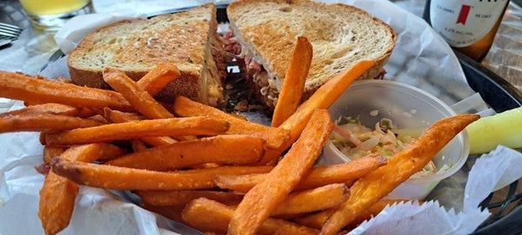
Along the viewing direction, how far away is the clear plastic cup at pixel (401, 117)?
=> Around 36.4 centimetres.
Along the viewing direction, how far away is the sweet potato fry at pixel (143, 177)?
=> Around 27.8 centimetres.
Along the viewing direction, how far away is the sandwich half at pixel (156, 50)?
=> Around 37.7 centimetres.
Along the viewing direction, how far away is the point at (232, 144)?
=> Around 28.7 centimetres.
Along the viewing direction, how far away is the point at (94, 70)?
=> Around 36.0 centimetres.
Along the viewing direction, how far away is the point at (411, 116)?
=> Around 36.2 centimetres.
